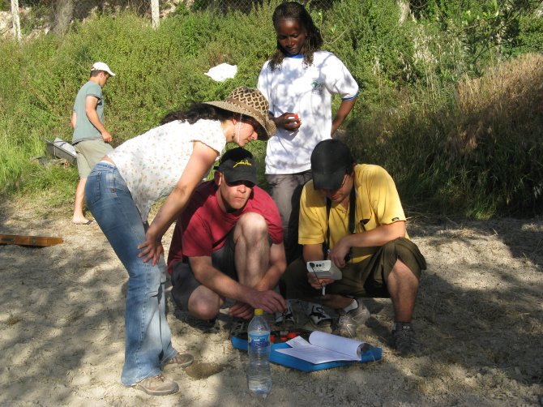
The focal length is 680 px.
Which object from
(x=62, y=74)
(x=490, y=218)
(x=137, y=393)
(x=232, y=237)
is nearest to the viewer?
(x=137, y=393)

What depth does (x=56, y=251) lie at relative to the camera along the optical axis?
6.63 metres

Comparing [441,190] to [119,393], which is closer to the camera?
[119,393]

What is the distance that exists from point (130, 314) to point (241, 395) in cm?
73

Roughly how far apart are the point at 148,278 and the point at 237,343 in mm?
943

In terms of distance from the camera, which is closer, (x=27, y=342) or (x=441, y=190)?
(x=27, y=342)

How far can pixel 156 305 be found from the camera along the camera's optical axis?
12.0 ft

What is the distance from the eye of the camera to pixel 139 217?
356 cm

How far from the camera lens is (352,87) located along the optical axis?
5062mm

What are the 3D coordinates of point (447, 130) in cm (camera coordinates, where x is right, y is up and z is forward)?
(196, 82, 761)

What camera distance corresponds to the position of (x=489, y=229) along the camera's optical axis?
666 centimetres

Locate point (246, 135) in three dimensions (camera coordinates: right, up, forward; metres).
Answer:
(-0.13, 0.37, 3.71)

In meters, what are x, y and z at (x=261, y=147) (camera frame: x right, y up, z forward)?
(-0.14, 0.75, 9.27)

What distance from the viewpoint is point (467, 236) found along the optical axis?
21.3 feet

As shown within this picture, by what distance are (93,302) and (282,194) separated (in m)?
1.69

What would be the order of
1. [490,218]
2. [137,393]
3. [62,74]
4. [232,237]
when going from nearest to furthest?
[137,393]
[232,237]
[490,218]
[62,74]

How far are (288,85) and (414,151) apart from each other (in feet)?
10.5

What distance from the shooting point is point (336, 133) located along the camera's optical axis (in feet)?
29.1

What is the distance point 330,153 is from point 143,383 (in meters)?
1.70

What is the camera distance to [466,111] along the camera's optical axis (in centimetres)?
776

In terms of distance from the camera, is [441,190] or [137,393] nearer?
[137,393]

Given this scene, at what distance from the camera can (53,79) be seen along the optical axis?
11883 millimetres

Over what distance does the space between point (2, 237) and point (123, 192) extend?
3795mm
